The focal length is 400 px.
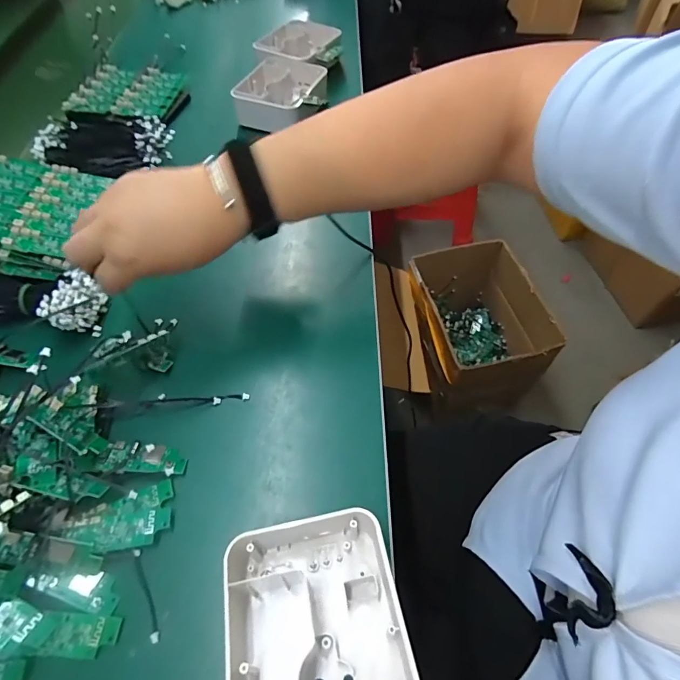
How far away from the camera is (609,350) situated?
1.245m

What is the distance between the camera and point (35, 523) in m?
0.272

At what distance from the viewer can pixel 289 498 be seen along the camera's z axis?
0.306 meters

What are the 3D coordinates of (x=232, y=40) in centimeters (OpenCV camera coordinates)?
(-23.1, -64.5, 86.9)

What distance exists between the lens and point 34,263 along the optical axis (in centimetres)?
39.1

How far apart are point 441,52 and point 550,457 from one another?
973 millimetres

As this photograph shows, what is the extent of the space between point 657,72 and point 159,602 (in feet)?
1.417

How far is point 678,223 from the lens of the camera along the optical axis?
22.3 cm

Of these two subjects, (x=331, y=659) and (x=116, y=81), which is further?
(x=116, y=81)

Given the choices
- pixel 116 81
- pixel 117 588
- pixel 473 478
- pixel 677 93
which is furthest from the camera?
pixel 116 81

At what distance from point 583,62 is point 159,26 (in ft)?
2.939

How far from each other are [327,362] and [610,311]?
3.729 feet

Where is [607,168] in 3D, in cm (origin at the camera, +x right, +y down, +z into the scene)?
(15.6, -10.0, 23.5)

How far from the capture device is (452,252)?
3.241 feet

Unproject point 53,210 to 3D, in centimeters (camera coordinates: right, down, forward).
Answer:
(-29.0, -13.1, 40.9)

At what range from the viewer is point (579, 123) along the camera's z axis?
0.234 metres

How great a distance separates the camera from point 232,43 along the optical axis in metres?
0.872

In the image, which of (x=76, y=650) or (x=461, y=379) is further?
(x=461, y=379)

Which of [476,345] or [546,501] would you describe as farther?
[476,345]

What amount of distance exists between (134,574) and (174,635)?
49 mm

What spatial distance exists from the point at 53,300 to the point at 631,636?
1.509ft

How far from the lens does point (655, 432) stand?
9.04 inches

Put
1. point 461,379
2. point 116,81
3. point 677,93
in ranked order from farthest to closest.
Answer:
point 461,379
point 116,81
point 677,93
